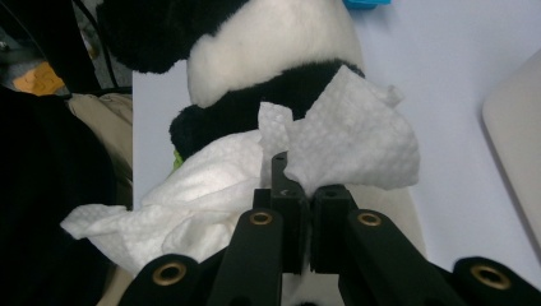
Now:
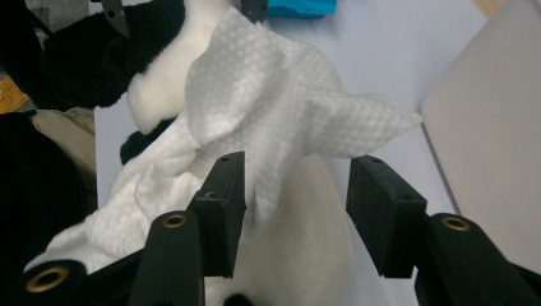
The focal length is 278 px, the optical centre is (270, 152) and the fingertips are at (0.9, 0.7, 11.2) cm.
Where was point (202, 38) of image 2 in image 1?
[282, 2]
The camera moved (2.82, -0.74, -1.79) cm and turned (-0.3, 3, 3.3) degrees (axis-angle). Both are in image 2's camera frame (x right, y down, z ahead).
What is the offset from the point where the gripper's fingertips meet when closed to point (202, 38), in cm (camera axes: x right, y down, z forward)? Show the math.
In image 1: (282, 2)
Lens distortion: small
Without the rotation = (282, 2) rotated by (0.3, -3, -3.3) degrees = (259, 0)
Shift in x = 259 − 202 = 57 px
Pixels from centre = 259 − 270 = -11 px
Depth = (focal length × move right − pixels from centre × move ahead) ÷ shift = (278 × 2.82 − (-11) × (-1.79)) ÷ 57 = (783.96 − 19.69) ÷ 57 = 764.27 ÷ 57 = 13.4 cm
Right of the camera = (x − centre x) × depth ÷ focal length = (202 − 270) × 13.4 ÷ 278 = -3.3 cm
Down from the camera = (y − centre y) × depth ÷ focal length = (38 − 152) × 13.4 ÷ 278 = -5.5 cm
From the fingertips = (right, down, depth) − fingertips = (-3.3, -5.5, 13.4) − (0.9, 0.7, 11.2) = (-4.2, -6.2, 2.2) cm
Between the fingers? no
